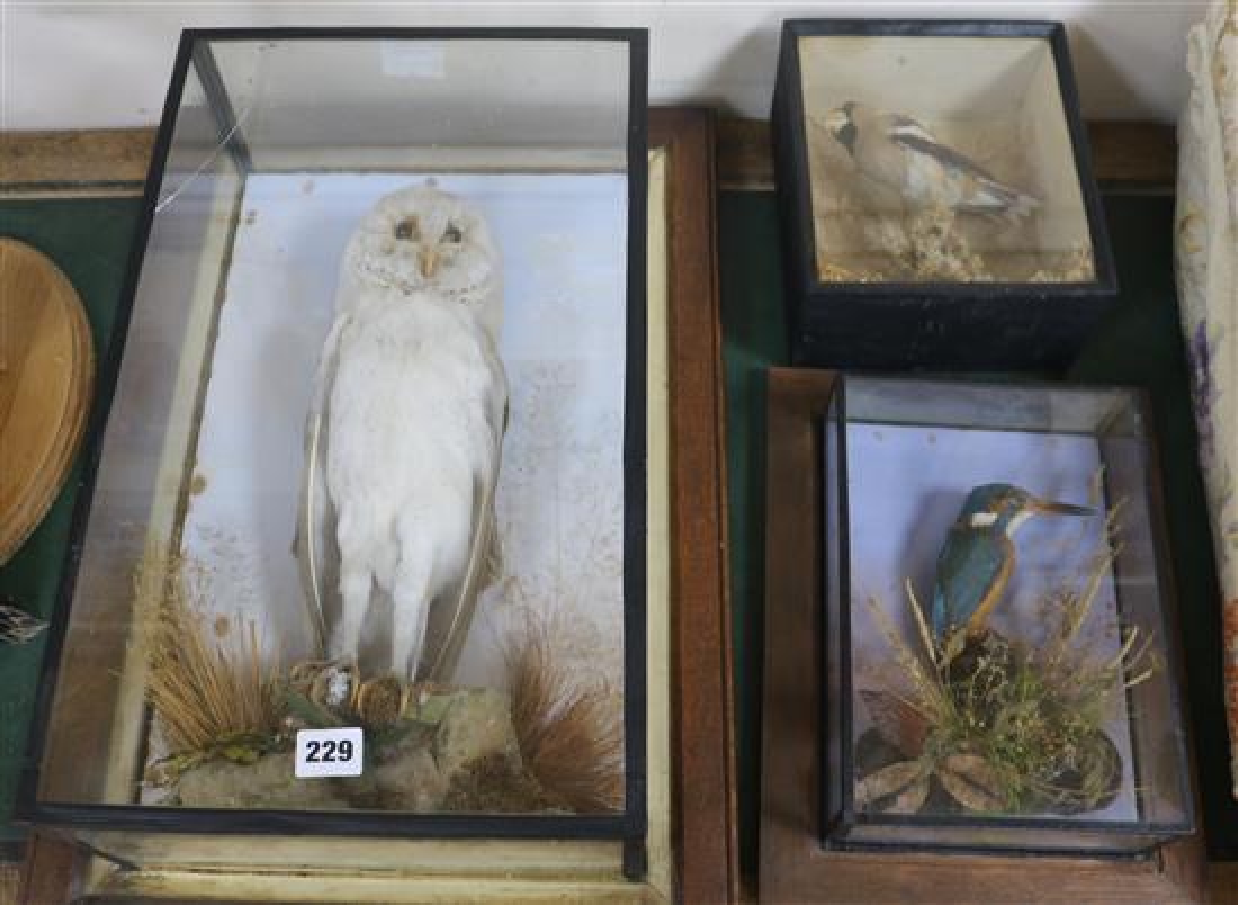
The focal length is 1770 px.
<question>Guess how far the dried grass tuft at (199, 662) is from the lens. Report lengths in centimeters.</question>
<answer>approx. 106.0 centimeters</answer>
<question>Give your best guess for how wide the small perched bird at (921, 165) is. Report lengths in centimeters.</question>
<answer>approx. 5.0 centimeters</answer>
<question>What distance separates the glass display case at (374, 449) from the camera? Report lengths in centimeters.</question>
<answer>approx. 109.0 centimeters</answer>
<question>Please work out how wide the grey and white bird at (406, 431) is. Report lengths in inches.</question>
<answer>approx. 4.6 inches</answer>
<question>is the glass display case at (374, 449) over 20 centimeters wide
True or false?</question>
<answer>true</answer>
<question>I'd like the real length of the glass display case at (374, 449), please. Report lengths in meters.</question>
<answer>approx. 0.507 meters</answer>
